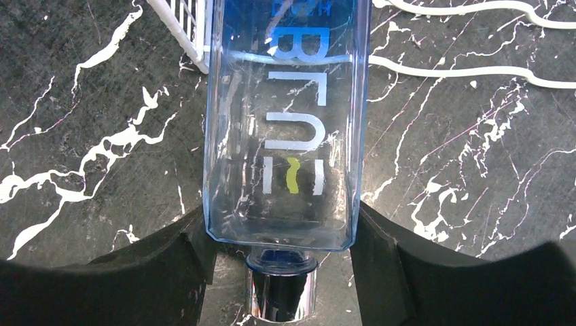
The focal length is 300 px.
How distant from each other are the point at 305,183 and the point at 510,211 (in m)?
0.17

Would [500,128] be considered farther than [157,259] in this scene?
Yes

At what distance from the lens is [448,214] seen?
195 millimetres

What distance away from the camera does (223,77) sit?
110mm

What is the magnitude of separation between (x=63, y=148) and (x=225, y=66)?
4.92 inches

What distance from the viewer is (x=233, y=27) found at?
10.9cm

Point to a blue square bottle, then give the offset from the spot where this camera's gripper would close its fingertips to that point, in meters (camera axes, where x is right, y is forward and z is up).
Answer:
[284, 101], offset (0.001, -0.039, 0.043)

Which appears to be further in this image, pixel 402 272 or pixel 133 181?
pixel 133 181

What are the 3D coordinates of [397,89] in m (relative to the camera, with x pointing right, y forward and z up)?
(0.070, 0.188, 0.049)

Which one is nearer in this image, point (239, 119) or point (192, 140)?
point (239, 119)

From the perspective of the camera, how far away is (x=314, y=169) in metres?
0.11

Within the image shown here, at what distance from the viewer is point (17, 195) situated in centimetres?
16.7

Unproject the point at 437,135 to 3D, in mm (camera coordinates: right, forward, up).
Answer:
(98, 193, 20)

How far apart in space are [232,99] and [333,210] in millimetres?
56

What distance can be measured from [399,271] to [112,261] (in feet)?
0.24

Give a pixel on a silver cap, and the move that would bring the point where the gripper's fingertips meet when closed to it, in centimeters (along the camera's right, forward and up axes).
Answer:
(281, 295), offset (-0.1, -2.7, -3.5)

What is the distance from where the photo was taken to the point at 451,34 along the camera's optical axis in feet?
0.63

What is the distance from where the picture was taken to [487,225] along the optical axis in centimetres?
19.9

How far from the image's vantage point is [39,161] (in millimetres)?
167
